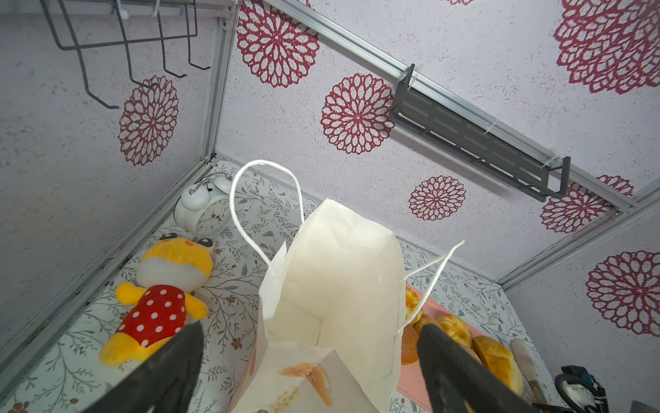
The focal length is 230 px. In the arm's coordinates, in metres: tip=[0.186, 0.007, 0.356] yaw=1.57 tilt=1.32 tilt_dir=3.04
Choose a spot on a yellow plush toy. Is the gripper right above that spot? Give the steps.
Yellow plush toy: pixel (161, 307)
Where the gripper would land: below the image
Error right in the image ~ -0.110 m
Error up in the image ~ 0.125 m
Image right, in the arm's axes = (cos(yaw), sin(yaw)) = (cos(1.57), sin(1.57)) = (0.001, 1.000)
Image up, in the arm's axes = (-sin(yaw), cos(yaw)) = (-1.000, 0.001)
Move = error right * image right + error up * image up = -0.110 * (0.001, 1.000) + 0.125 * (-1.000, 0.001) = (-0.125, -0.110) m
Goal = tip + move = (0.186, 0.007) + (-0.125, -0.110) = (0.061, -0.103) m
Distance to move = sqrt((-0.125)**2 + (-0.110)**2) = 0.167 m
Lined up (within 0.02 m)? 0.167 >= 0.02, so no
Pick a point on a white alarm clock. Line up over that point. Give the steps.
White alarm clock: pixel (209, 211)
Where the gripper would land: below the image
Error right in the image ~ -0.099 m
Error up in the image ~ 0.308 m
Image right, in the arm's axes = (cos(yaw), sin(yaw)) = (cos(1.57), sin(1.57)) = (0.001, 1.000)
Image up, in the arm's axes = (-sin(yaw), cos(yaw)) = (-1.000, 0.001)
Move = error right * image right + error up * image up = -0.099 * (0.001, 1.000) + 0.308 * (-1.000, 0.001) = (-0.308, -0.099) m
Goal = tip + move = (0.186, 0.007) + (-0.308, -0.099) = (-0.122, -0.092) m
Distance to move = sqrt((-0.308)**2 + (-0.099)**2) = 0.324 m
Lined up before the move (within 0.02 m)? 0.324 >= 0.02, so no
